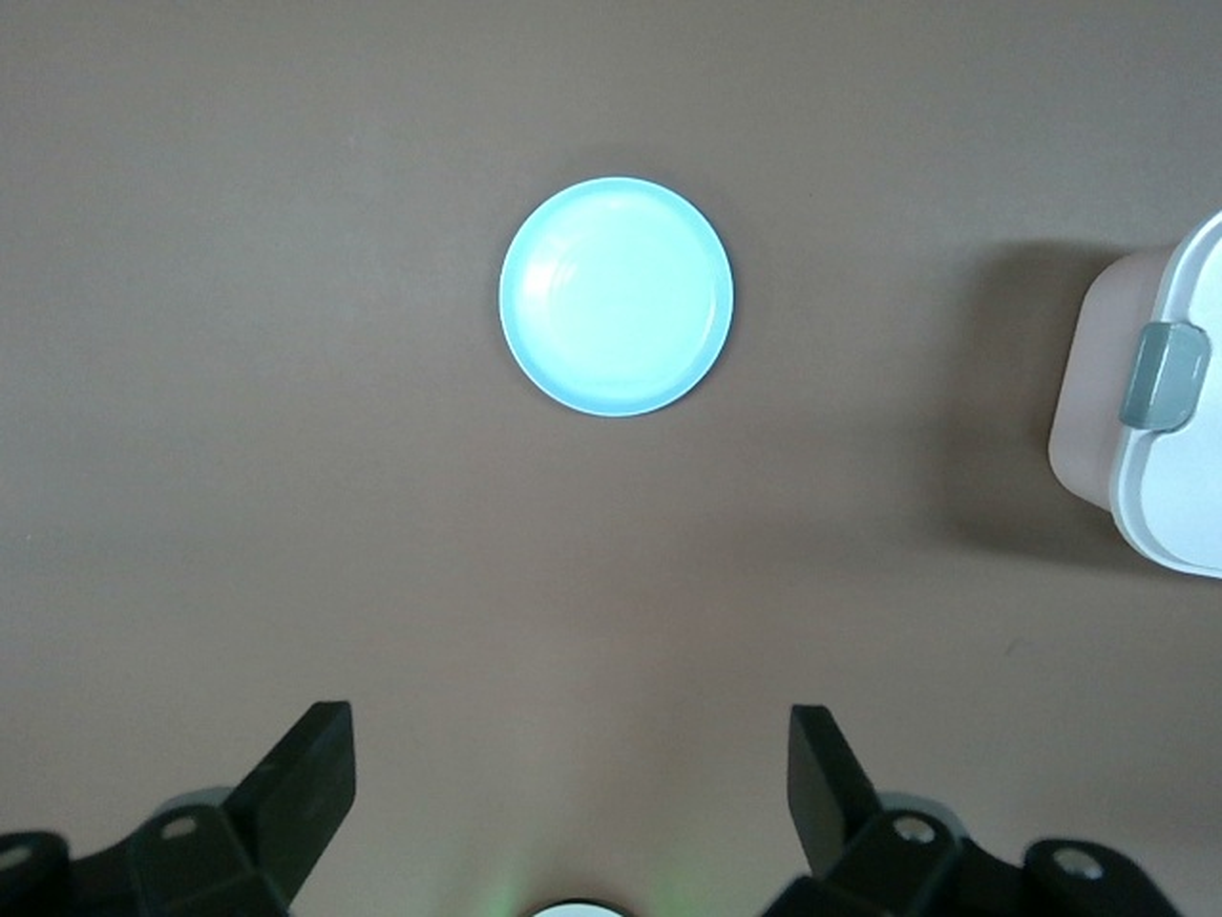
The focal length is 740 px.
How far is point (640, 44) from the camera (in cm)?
56.6
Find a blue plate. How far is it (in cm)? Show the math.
Position in the image: (617, 287)
Endpoints: (616, 178), (616, 415)
Apparent size = 415 − 178 = 237 px
Real size ≈ 18.5 cm
Distance from the camera = focal length × real size / apparent size = 740 × 18.5 / 237 = 57.8 cm
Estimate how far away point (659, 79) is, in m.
0.57
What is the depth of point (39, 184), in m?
0.60
